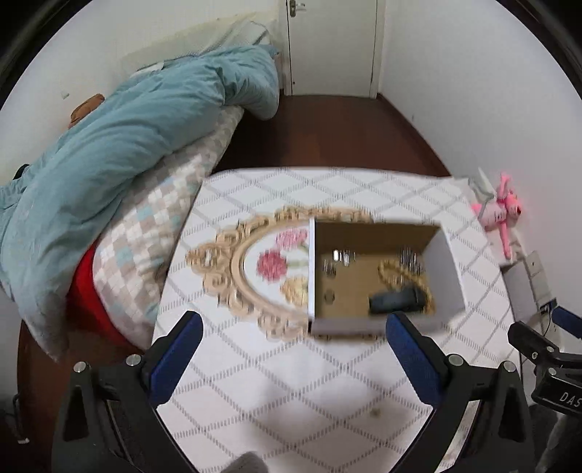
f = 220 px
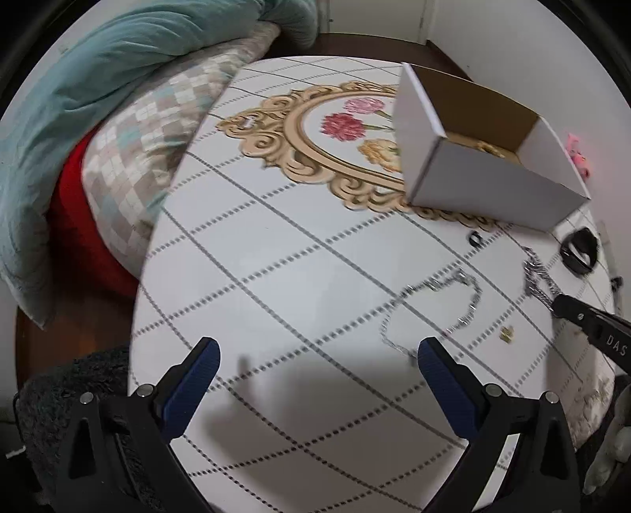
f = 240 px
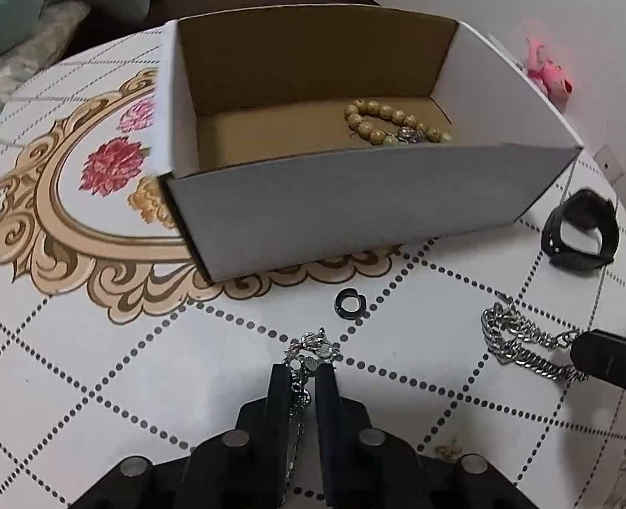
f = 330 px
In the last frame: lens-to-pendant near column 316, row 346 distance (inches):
5.2
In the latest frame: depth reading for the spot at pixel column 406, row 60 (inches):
7.3
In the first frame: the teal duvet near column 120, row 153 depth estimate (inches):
10.6
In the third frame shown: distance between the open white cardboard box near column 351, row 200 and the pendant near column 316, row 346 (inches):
2.4
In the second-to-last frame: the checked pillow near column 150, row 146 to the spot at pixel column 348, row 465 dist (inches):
13.5
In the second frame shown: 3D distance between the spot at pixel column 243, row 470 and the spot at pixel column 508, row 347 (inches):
8.2
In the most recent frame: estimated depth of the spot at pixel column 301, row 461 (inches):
4.3
